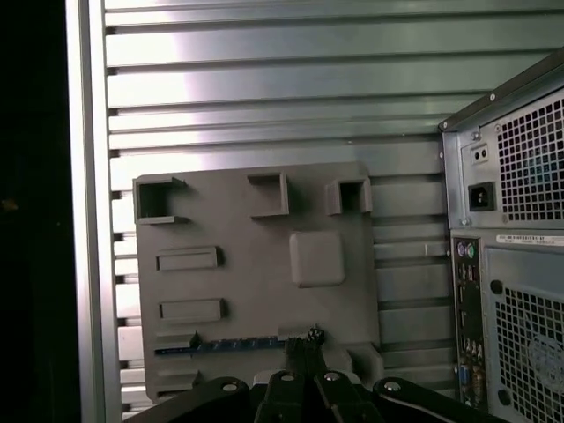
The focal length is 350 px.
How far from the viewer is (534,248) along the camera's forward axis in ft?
0.72

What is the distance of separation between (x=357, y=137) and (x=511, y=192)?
137 mm

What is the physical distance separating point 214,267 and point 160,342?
79 mm

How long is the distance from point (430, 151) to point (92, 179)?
32.5cm

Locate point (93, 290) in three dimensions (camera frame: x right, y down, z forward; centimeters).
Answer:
(-17.5, 6.9, 32.5)

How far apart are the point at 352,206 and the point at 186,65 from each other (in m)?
0.21

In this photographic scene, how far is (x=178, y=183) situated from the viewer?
30.7cm

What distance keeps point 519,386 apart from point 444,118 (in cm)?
23.5

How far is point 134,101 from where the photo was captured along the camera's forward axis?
331 millimetres

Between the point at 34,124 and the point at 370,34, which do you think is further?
the point at 34,124

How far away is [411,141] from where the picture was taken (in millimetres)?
336

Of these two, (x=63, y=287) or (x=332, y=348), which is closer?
(x=332, y=348)

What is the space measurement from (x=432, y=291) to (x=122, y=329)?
29.3 cm

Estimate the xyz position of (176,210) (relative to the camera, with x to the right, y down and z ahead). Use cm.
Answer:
(-9.6, -0.6, 32.3)

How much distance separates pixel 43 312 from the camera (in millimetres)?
1116

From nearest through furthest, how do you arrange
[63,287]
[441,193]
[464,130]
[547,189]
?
[547,189], [464,130], [441,193], [63,287]

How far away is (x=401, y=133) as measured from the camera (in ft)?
1.10

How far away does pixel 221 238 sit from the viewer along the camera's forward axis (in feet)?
1.05

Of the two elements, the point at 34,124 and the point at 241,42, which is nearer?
the point at 241,42

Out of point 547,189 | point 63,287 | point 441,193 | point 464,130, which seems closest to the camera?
point 547,189

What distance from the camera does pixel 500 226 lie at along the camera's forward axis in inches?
10.74

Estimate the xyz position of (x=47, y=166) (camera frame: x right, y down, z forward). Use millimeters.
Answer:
(-757, -160, 1120)

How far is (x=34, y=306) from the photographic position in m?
1.12
